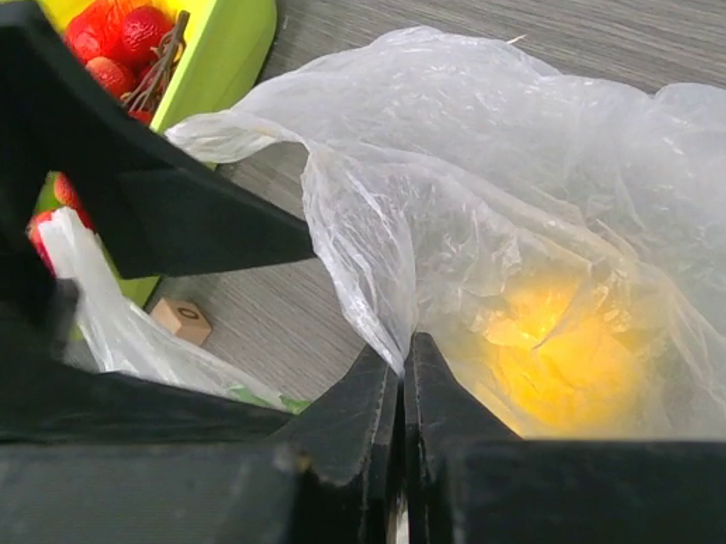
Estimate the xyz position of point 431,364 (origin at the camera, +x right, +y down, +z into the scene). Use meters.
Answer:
(0.013, 0.018, 0.115)

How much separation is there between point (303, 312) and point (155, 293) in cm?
14.1

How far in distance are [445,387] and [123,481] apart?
0.074 meters

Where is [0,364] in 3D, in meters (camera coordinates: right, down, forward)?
(-0.069, 0.018, 0.122)

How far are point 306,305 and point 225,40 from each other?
0.187 metres

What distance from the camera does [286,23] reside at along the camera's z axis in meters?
0.471

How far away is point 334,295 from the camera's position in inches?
15.64

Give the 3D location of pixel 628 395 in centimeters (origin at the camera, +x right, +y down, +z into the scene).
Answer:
(11.9, 5.6, 26.3)

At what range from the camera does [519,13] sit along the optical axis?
0.367m

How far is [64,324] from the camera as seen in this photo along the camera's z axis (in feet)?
0.659

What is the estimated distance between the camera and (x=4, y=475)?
3.5 cm

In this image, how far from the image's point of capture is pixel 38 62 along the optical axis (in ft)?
0.584

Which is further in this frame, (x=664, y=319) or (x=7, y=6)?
(x=664, y=319)

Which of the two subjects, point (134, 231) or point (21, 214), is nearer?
point (21, 214)

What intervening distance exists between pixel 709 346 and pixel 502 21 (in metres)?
0.231

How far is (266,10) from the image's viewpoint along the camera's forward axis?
1.466 feet

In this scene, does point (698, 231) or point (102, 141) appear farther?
point (698, 231)

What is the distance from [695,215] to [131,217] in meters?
0.239

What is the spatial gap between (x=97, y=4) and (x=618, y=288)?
429 mm

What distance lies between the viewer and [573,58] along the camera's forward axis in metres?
0.342

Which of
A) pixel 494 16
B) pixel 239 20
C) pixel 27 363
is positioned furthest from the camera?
pixel 239 20

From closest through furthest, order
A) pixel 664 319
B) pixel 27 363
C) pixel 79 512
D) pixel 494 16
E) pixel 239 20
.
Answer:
pixel 79 512 → pixel 27 363 → pixel 664 319 → pixel 494 16 → pixel 239 20

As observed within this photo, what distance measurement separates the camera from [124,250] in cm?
22.5
